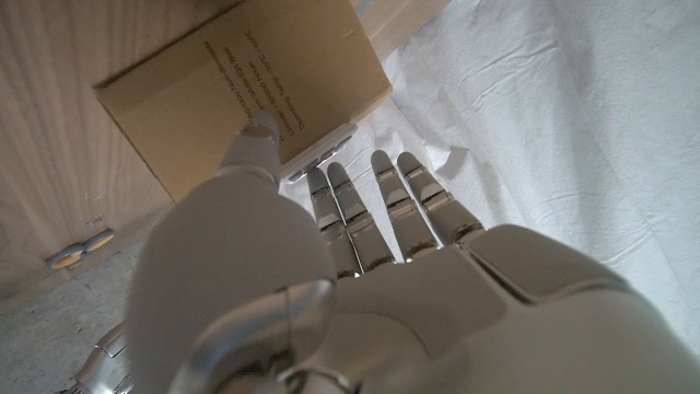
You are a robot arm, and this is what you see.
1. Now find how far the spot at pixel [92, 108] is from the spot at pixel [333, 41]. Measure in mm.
154 millimeters
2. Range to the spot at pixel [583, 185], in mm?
454 millimeters
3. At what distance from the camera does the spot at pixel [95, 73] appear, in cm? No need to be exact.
13 centimeters
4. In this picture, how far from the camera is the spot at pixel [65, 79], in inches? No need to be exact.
5 inches
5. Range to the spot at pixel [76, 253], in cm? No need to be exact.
39 centimeters
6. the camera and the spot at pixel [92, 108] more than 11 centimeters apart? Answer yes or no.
yes
